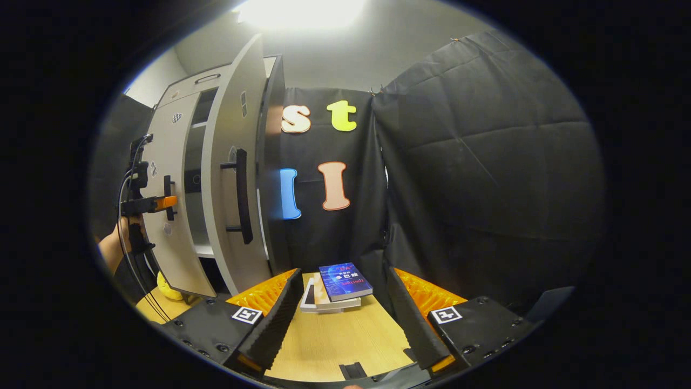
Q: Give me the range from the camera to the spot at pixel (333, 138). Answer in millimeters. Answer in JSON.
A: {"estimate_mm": 1034}
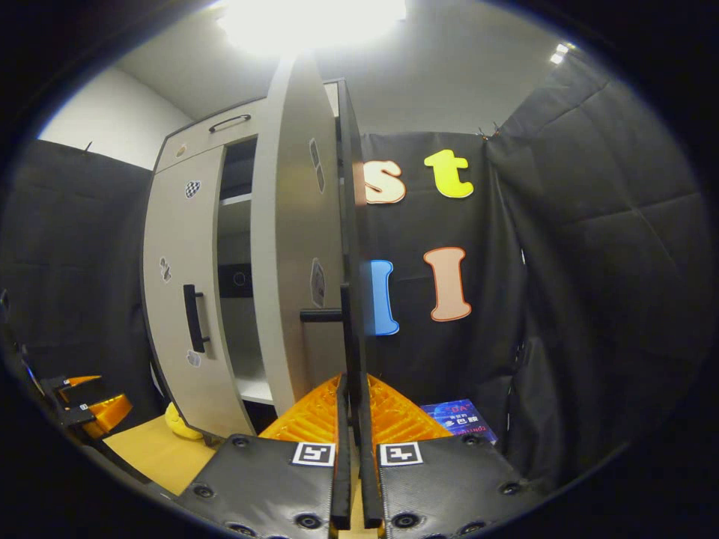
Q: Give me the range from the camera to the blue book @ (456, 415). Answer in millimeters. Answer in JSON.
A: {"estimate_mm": 557}
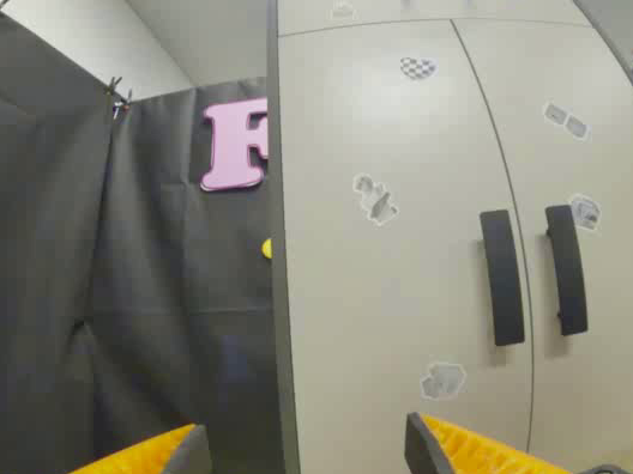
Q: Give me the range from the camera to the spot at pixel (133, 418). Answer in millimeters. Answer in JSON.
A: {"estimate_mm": 865}
